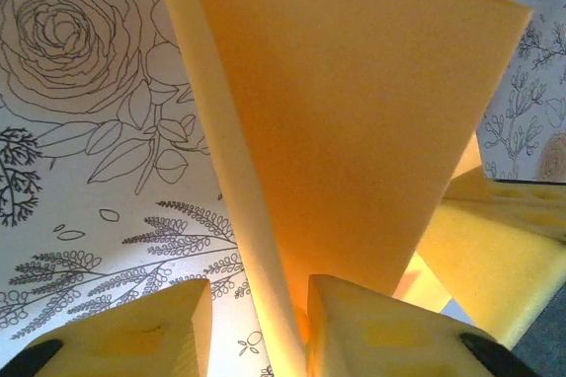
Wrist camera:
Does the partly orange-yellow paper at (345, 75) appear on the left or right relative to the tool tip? Right.
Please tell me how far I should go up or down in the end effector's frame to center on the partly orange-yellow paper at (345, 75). Up: 48 millimetres.
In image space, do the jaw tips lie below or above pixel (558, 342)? Above.
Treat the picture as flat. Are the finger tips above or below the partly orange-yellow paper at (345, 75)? Below.
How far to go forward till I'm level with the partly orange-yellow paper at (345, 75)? 26 millimetres.
